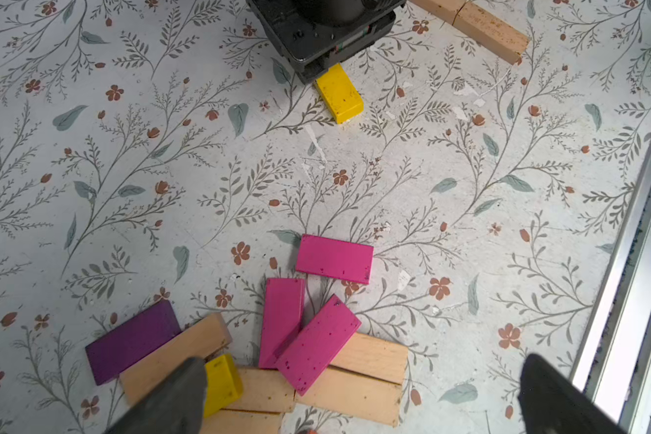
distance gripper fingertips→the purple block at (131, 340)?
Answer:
Looks like 0.234 meters.
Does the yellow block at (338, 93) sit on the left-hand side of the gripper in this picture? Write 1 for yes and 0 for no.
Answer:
1
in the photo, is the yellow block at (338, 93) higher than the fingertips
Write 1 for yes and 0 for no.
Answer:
1.
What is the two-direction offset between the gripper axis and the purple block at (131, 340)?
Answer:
You'd move 0.170 meters left and 0.119 meters down.
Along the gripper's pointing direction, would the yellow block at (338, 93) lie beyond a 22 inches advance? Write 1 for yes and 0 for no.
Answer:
0
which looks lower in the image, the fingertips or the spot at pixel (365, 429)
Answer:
In the image, the spot at pixel (365, 429) appears lower than the fingertips.
